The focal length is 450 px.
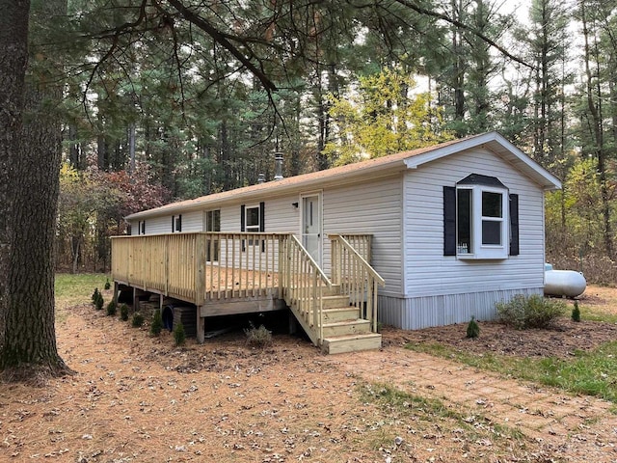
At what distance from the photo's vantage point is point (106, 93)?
521cm

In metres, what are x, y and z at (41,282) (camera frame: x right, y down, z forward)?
(-2.90, 0.55, 4.91)

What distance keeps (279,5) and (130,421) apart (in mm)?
4078

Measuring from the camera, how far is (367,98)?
20312 millimetres

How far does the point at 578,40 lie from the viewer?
20.2m

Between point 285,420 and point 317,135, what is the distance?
893 inches

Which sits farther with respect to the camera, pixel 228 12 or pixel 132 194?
pixel 132 194

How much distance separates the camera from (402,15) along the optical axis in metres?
4.33

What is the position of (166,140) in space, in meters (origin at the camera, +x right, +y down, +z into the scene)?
(-8.81, -5.65, 27.98)

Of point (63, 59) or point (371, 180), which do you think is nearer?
point (63, 59)

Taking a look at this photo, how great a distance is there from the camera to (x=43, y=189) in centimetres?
489

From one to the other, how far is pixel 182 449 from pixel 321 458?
1.03 meters

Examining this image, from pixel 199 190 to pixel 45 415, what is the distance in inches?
945

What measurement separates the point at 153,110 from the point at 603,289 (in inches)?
580

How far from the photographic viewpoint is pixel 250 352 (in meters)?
6.41

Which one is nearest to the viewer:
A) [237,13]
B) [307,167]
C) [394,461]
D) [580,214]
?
[394,461]

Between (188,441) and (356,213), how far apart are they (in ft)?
20.2

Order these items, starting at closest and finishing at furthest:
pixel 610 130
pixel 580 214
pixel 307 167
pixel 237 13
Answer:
pixel 237 13 < pixel 580 214 < pixel 610 130 < pixel 307 167

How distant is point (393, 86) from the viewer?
19922mm

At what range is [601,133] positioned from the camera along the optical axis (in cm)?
1920

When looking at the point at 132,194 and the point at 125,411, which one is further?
the point at 132,194

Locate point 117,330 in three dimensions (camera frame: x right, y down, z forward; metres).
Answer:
(-3.51, 1.81, 8.27)

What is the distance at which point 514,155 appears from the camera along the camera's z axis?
943cm
